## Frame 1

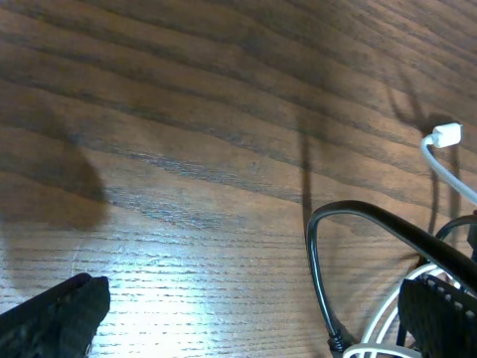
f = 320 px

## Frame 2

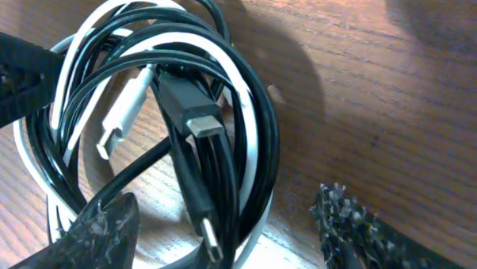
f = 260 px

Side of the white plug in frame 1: right.
